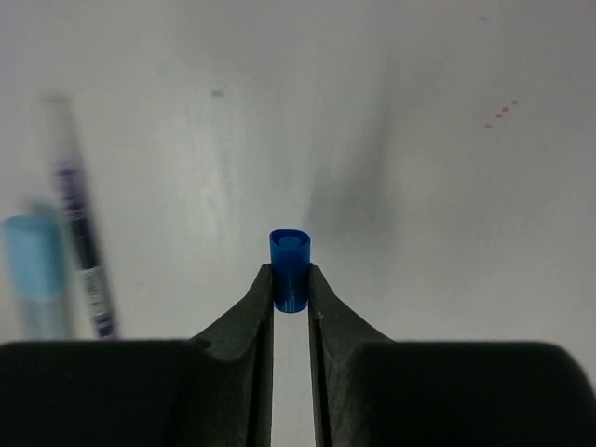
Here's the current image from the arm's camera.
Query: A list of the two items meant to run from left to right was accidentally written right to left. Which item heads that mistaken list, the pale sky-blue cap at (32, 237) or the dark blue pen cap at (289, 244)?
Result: the dark blue pen cap
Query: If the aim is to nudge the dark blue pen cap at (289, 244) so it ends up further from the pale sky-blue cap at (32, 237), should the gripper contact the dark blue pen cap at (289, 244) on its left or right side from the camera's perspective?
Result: left
